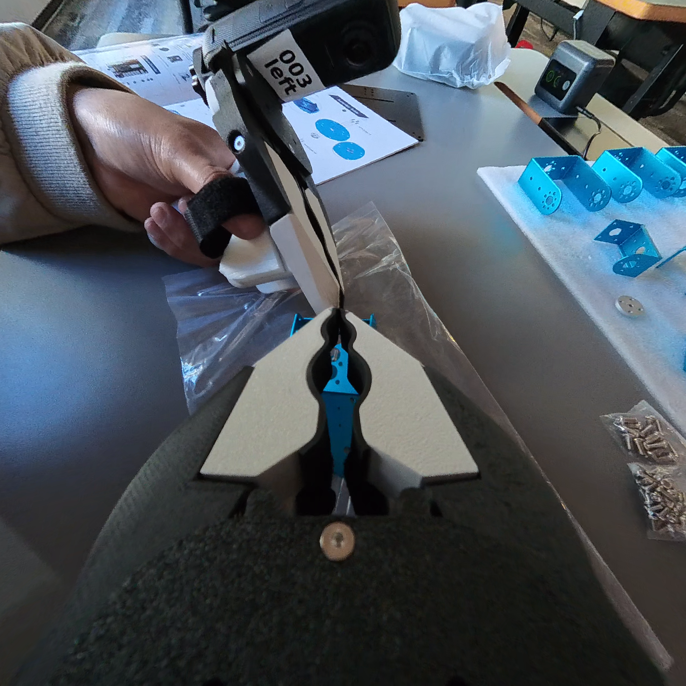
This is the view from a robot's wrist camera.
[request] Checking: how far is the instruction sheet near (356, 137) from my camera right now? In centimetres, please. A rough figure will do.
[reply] ~34 centimetres
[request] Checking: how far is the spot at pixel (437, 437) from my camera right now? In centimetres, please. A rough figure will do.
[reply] ~7 centimetres
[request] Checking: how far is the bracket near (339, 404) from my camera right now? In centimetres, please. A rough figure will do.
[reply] ~16 centimetres
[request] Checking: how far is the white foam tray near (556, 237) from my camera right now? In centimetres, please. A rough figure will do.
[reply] ~27 centimetres
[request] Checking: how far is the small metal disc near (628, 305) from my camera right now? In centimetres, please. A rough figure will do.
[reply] ~23 centimetres
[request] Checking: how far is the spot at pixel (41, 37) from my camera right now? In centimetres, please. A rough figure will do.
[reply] ~18 centimetres
